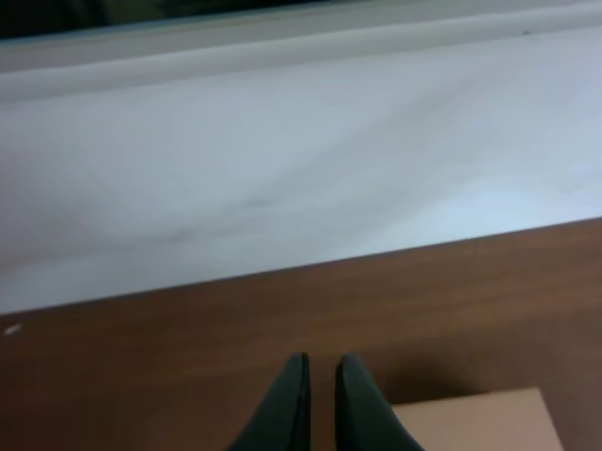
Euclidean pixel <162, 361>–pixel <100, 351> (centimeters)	9.8
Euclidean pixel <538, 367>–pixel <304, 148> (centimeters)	43.6
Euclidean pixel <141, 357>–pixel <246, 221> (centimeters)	25.8
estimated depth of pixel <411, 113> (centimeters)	44.4
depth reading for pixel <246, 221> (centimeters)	56.0
